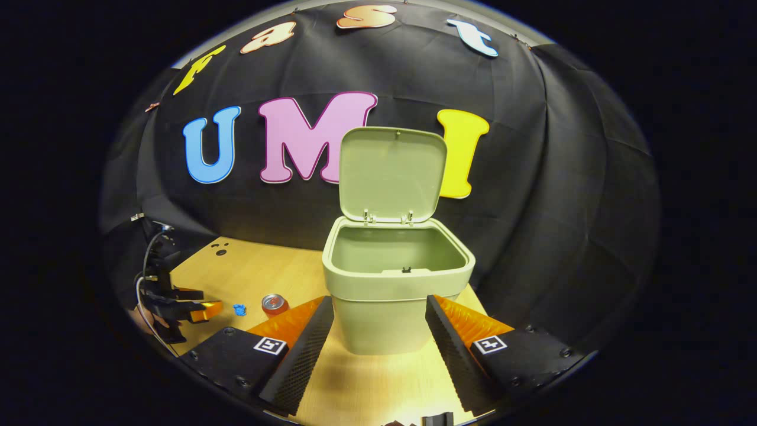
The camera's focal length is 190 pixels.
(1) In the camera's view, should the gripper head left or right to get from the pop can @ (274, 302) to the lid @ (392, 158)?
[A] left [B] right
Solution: B
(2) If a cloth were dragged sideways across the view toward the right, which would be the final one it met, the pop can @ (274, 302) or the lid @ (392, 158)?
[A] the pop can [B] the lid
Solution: B
